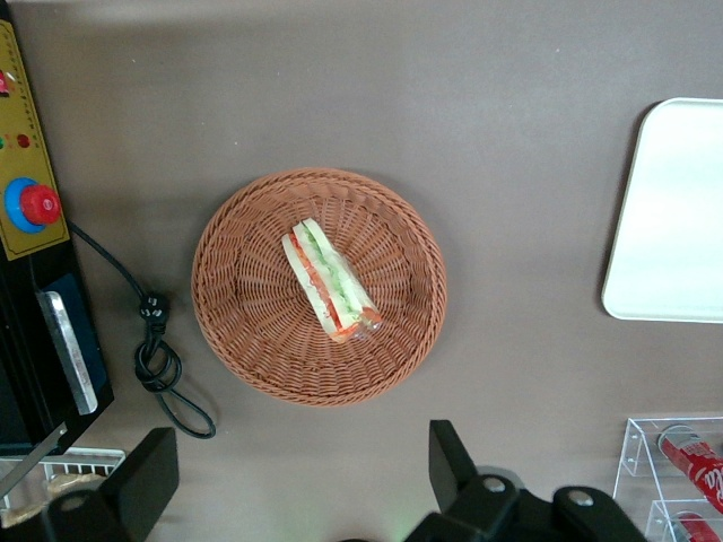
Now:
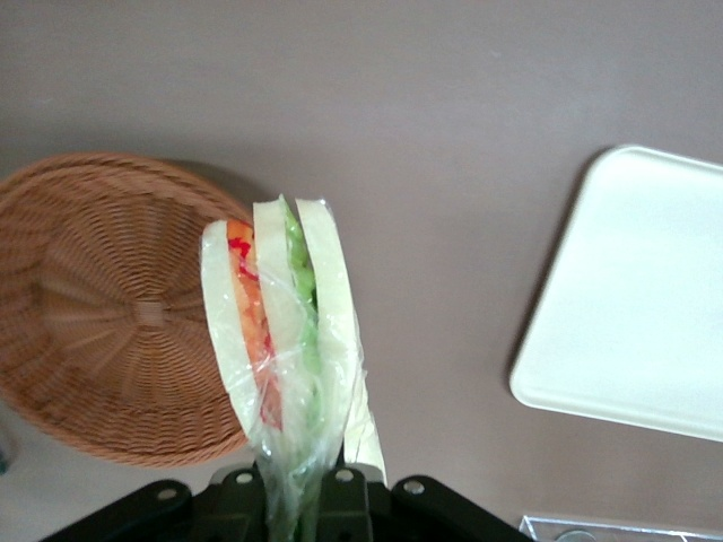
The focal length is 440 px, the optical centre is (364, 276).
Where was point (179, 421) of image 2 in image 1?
[348, 370]
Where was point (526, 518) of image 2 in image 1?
[631, 420]
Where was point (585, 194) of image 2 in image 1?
[642, 142]
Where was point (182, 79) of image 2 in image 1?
[332, 110]
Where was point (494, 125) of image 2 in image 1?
[563, 103]
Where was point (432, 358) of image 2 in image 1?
[536, 292]
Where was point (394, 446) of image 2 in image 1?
[514, 371]
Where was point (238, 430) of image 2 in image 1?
[401, 366]
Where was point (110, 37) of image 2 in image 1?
[280, 90]
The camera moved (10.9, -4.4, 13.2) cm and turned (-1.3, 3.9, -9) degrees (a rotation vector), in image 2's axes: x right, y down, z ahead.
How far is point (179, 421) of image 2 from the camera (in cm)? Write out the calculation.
In image 1: (348, 370)
Lens distortion: small
Corrected for the turn = (348, 370) rotated by (1.3, -3.9, 9) degrees = (304, 354)
Parallax in x = 304 − 179 = 125 px
Pixels from centre = 304 − 364 = -60 px
Depth = (focal length × move right − pixels from centre × move ahead) ÷ parallax = (440 × 10.9 − (-60) × 13.2) ÷ 125 = (4796 − (-792)) ÷ 125 = 5588 ÷ 125 = 44.7 cm
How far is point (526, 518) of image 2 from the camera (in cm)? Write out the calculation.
In image 1: (631, 420)
Lens distortion: small
Corrected for the turn = (631, 420) rotated by (1.3, -3.9, 9) degrees = (566, 440)
Parallax in y = 440 − 518 = -78 px
Pixels from centre = 440 − 276 = 164 px
Depth = (focal length × move down − pixels from centre × move ahead) ÷ parallax = (440 × (-4.4) − 164 × 13.2) ÷ (-78) = (-1936 − 2164.8) ÷ (-78) = -4100.8 ÷ (-78) = 52.6 cm
